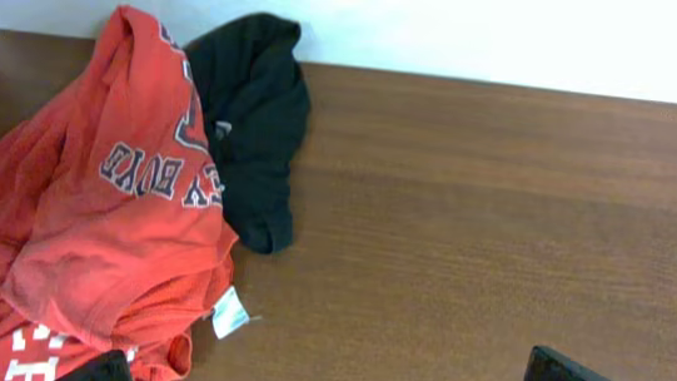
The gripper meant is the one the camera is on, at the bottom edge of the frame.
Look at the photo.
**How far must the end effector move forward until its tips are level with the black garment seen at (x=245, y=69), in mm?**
389 millimeters forward.

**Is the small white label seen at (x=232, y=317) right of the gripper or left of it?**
Left!

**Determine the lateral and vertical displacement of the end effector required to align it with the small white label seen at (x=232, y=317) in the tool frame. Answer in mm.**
You'd move 90 millimeters left and 166 millimeters down.

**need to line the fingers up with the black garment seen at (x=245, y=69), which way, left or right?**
Left, I think.

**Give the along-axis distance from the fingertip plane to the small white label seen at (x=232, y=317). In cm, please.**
Around 22.6 centimeters forward.

